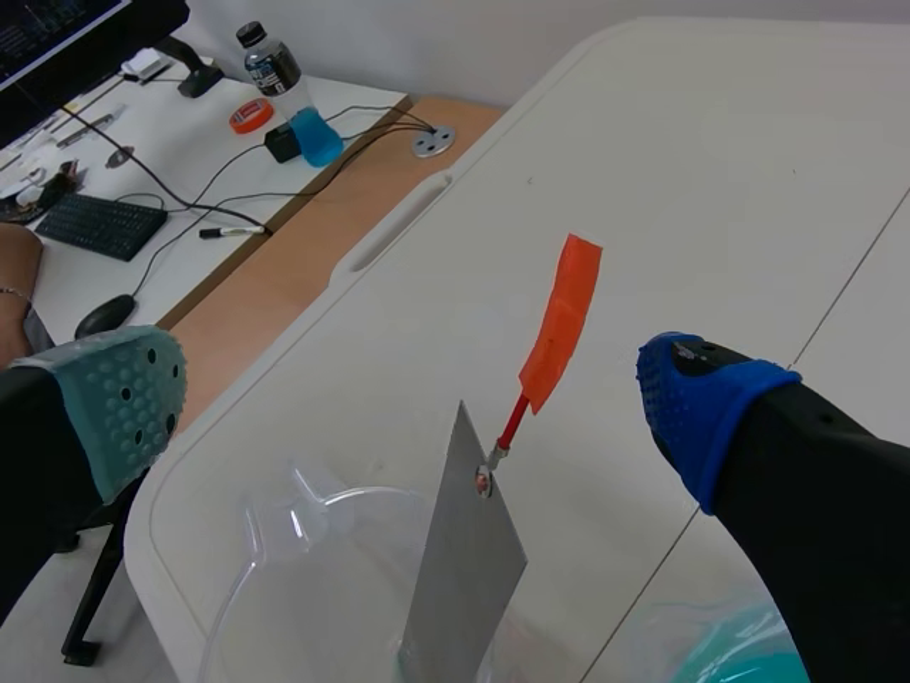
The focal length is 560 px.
### How wide does the hand have to open to take the blue solution @ <320, 143>? Round it. Tell me briefly.
Maybe 2 inches.

### What is the distance between the keyboard @ <103, 226> and the blue solution @ <320, 143>, measured point to point? Round it. Answer in a sentence.
The distance is about 19 inches.

### I'm wondering how far the handle @ <390, 228> is from the bottle @ <270, 63>. Round it. Tell me briefly.
Roughly 21 inches.

